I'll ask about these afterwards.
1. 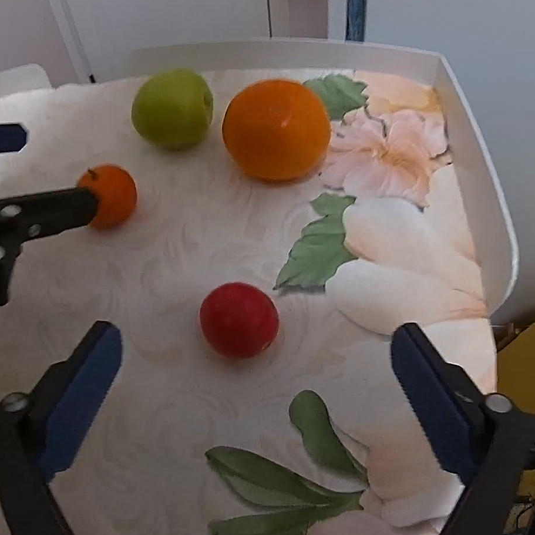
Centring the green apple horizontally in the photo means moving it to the right.
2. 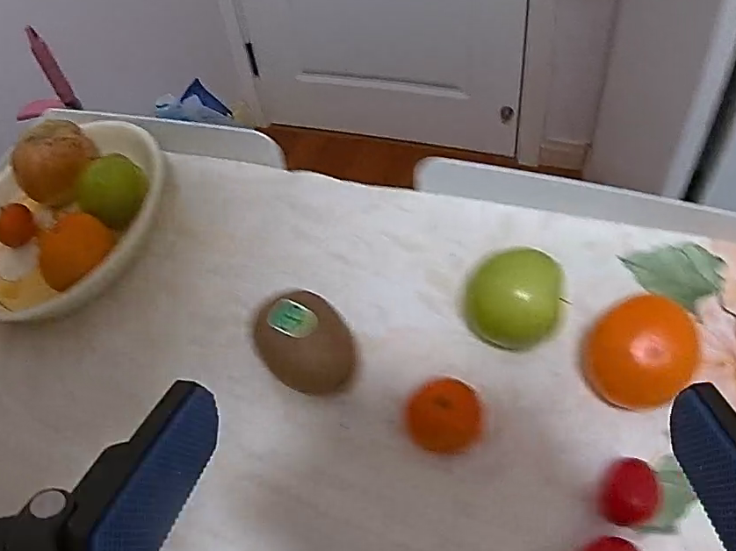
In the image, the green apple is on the right.
